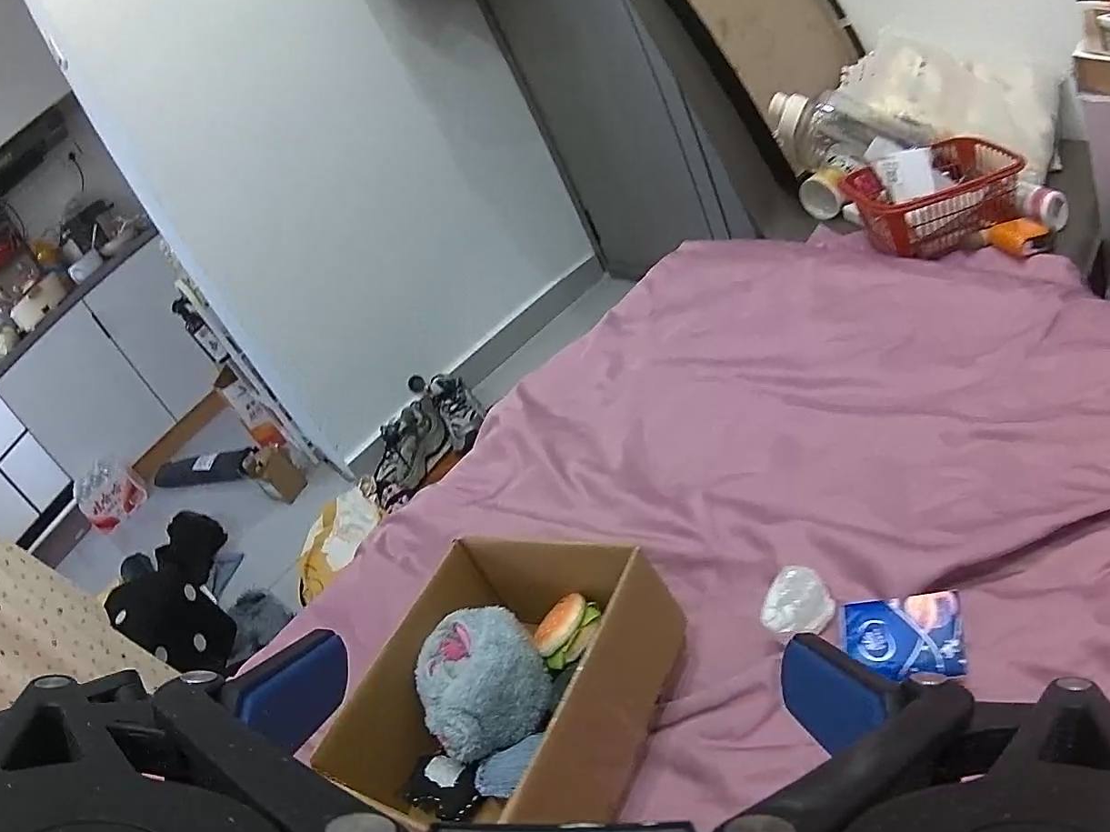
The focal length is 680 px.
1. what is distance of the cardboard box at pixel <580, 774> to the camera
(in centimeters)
roughly 32.1 cm
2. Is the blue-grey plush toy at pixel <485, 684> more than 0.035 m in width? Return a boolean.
true
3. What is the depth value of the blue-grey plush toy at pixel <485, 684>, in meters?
roughly 0.392 m
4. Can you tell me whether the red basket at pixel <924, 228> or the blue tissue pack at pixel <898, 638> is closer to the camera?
the blue tissue pack
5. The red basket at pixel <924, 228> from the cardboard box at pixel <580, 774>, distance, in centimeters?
roughly 61.1 cm
